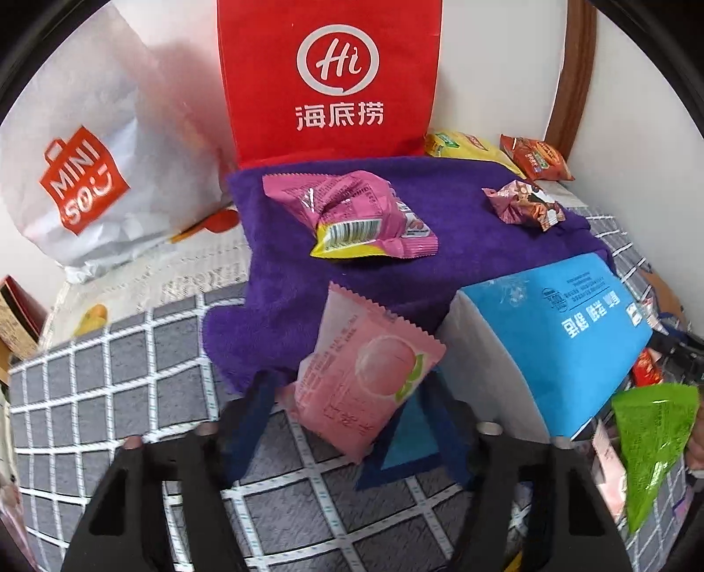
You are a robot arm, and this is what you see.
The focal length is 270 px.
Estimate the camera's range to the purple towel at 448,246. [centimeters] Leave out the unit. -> 21.7
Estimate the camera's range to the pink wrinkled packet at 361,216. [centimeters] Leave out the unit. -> 15.8
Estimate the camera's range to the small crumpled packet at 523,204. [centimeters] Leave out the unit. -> 20.9
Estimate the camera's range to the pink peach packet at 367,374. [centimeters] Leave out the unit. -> 10.2
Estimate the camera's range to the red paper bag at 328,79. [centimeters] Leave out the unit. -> 19.8
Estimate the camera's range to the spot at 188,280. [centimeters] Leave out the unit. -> 19.6
